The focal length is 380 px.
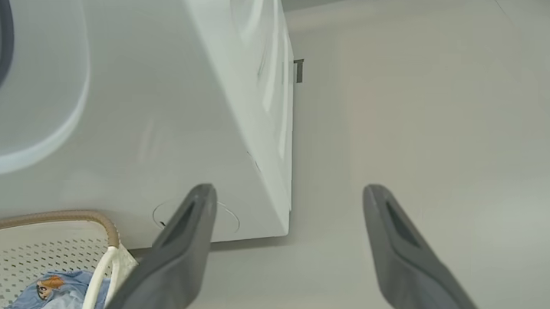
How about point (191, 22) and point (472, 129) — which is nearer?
point (191, 22)

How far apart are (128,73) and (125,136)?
0.251 ft

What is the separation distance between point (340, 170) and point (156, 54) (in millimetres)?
379

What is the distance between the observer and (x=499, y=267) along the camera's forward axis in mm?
445

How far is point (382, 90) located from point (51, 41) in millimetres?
559

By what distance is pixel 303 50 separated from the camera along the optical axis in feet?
2.77

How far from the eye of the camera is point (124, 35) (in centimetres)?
27.6

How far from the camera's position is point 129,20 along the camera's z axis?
0.27 m

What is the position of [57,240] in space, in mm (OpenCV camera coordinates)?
(-289, 114, 487)

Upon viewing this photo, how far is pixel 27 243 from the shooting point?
1.612ft

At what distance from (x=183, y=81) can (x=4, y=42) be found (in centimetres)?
15.1

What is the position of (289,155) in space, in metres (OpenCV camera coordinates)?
(0.022, 0.002, 0.586)

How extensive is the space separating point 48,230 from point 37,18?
29.6cm

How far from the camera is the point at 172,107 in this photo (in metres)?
0.33

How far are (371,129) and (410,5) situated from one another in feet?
1.35

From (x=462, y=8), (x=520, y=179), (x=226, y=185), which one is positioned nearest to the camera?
(x=226, y=185)

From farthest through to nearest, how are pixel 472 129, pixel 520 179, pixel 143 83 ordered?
pixel 472 129 → pixel 520 179 → pixel 143 83

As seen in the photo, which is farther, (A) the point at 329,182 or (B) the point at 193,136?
(A) the point at 329,182

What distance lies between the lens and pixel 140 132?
13.89 inches

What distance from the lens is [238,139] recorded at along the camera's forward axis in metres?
0.36

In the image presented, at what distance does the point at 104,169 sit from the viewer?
0.40 m

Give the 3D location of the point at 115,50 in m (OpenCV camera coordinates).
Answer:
(-0.122, -0.080, 0.285)
